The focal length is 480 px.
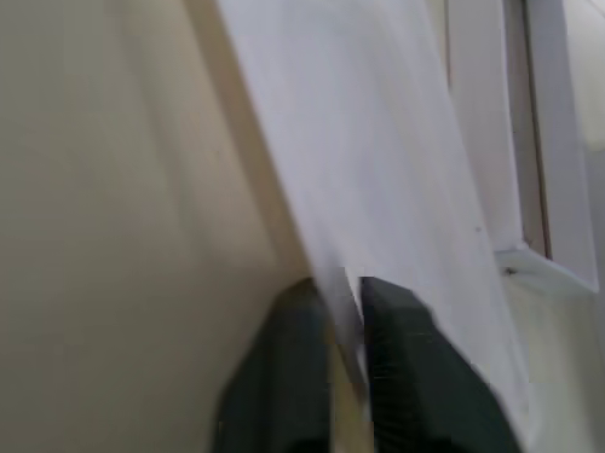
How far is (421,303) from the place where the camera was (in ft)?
0.273

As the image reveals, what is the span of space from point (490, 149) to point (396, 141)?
0.179ft

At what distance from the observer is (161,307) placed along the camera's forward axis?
87mm

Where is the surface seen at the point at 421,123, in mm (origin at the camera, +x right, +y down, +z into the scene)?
(41, -35, 166)

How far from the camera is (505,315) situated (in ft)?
0.613

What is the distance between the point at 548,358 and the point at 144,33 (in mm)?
231

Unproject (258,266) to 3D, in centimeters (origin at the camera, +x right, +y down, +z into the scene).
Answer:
(-0.9, 0.8, 9.8)

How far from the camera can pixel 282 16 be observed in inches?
4.77

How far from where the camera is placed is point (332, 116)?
0.432ft

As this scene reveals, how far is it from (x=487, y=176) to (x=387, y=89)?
5.8 centimetres

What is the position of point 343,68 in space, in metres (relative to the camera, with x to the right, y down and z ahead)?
(0.012, -0.046, 0.141)

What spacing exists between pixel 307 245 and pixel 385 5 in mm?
102

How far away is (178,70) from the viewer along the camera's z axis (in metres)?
0.096

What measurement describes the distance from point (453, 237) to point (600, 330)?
8.88 inches

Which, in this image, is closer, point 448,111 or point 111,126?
point 111,126

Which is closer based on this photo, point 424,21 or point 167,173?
point 167,173

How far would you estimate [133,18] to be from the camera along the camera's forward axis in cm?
9.5

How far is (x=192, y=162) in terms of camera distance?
0.094 metres

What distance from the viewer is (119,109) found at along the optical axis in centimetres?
9.1
